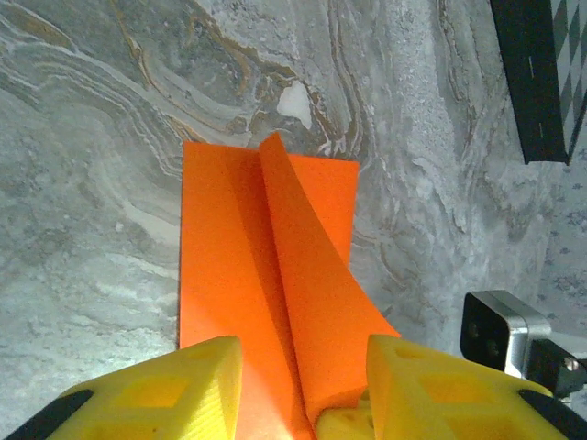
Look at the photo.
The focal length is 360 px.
lens-to-spot at pixel 30,16 distance: 4 inches.
real distance the spot at pixel 30,16 to the spot at pixel 489,66: 13 inches.
farther from camera (the spot at pixel 489,66 vs the spot at pixel 453,67): The spot at pixel 489,66.
depth to the spot at pixel 291,378: 7 inches.
measured depth of the spot at pixel 331,379: 7 inches.
depth to the spot at pixel 530,27: 11 inches.
